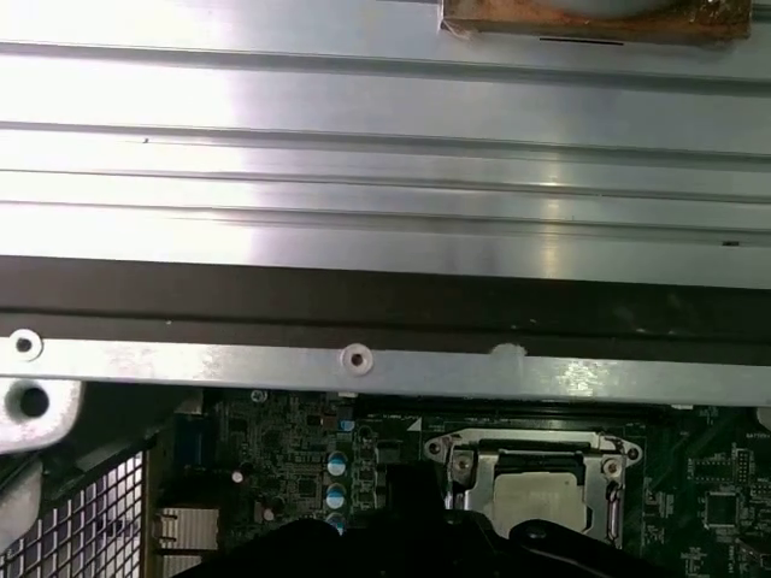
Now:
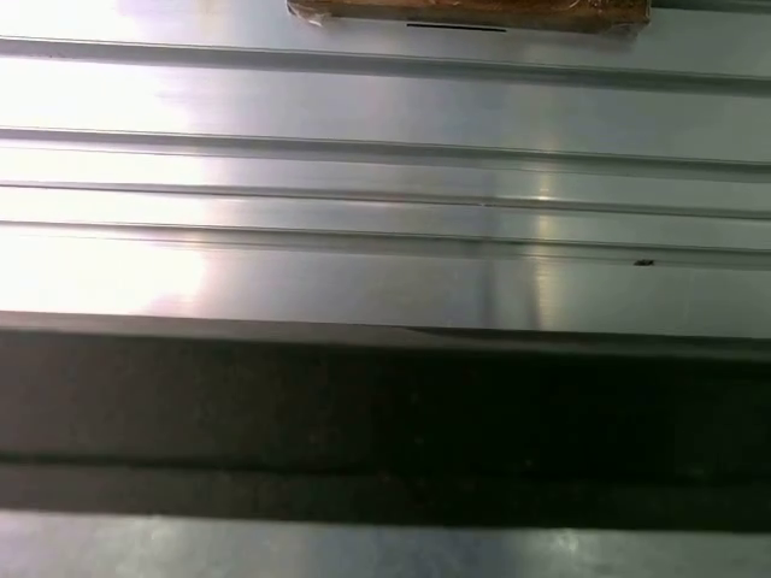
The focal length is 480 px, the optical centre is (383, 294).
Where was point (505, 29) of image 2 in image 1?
[623, 43]
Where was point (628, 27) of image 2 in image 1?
[729, 41]
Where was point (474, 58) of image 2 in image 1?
[593, 68]
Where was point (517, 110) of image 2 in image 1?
[628, 114]
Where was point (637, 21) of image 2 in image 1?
[738, 36]
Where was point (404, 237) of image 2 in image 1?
[528, 224]
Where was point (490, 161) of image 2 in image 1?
[604, 160]
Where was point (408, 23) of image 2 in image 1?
[541, 37]
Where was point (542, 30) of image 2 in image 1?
[653, 43]
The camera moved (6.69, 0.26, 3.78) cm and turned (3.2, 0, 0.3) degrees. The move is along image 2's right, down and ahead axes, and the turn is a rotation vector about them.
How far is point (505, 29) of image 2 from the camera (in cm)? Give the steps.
Match in image 1: (623, 43)
Lens distortion: small
Corrected for the turn = (623, 43) rotated by (-3.2, 0, -0.3) degrees = (615, 75)
Parallax in x = 615 - 505 = 110 px
Pixels from centre = 615 - 383 = 232 px
Depth = (focal length · move right - pixels from centre · move ahead) / parallax = (480 · 6.69 - 232 · 3.78) / 110 = (3211.2 - 876.96) / 110 = 2334.24 / 110 = 21.2 cm
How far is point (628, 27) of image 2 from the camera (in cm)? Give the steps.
Match in image 1: (729, 41)
Lens distortion: small
Corrected for the turn = (729, 41) rotated by (-3.2, 0, -0.3) degrees = (718, 73)
Parallax in x = 718 - 628 = 90 px
Pixels from centre = 718 - 383 = 335 px
Depth = (focal length · move right - pixels from centre · move ahead) / parallax = (480 · 6.69 - 335 · 3.78) / 90 = (3211.2 - 1266.3) / 90 = 1944.9 / 90 = 21.6 cm
